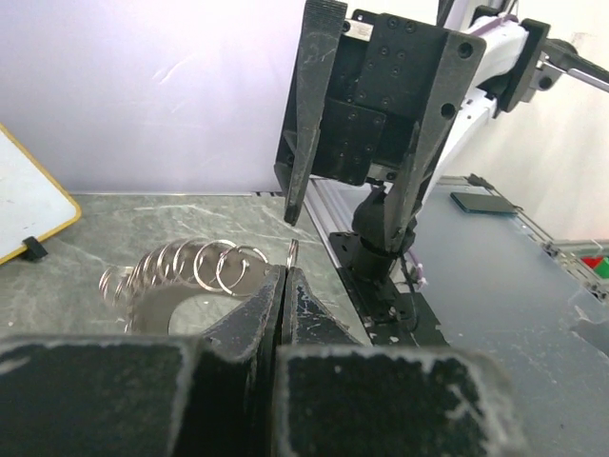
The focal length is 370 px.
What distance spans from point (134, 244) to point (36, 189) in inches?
5.93

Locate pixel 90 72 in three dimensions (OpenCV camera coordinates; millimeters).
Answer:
(-331, -246, 573)

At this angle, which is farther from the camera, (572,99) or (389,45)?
(572,99)

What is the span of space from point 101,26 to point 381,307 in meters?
0.586

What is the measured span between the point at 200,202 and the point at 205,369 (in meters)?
0.667

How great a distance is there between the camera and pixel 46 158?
0.630 m

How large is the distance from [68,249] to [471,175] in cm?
98.0

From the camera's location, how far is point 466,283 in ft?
2.157

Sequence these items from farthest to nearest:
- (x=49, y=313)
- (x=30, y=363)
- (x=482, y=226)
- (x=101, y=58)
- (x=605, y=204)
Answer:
(x=605, y=204) > (x=482, y=226) > (x=101, y=58) > (x=49, y=313) > (x=30, y=363)

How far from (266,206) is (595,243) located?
0.772 metres

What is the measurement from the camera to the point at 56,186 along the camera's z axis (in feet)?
1.784

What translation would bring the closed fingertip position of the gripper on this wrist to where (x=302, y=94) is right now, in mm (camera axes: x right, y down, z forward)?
(-2, -91, 48)

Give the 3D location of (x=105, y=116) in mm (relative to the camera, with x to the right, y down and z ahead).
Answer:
(-332, -191, 618)

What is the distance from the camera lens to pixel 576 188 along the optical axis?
4.296 feet

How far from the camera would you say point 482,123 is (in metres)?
0.510

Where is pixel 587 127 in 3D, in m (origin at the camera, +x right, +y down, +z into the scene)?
(0.882, -0.322, 1.145)

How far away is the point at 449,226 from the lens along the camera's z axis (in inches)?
31.52

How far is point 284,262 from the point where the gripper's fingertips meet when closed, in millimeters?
454

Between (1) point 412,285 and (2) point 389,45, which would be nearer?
(2) point 389,45

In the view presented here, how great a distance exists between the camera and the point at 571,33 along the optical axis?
0.824 metres

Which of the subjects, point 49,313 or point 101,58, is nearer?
point 49,313

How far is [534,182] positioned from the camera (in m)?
1.226

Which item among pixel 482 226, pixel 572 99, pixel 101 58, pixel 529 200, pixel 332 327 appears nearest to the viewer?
pixel 332 327

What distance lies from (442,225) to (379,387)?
819mm

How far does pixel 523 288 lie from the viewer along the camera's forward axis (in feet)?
2.233

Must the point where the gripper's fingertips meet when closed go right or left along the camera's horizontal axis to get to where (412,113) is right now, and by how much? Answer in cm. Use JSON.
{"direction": "right", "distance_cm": 6.4}

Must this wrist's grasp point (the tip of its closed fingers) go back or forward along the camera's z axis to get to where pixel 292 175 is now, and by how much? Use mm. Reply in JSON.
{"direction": "forward", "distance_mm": 36}
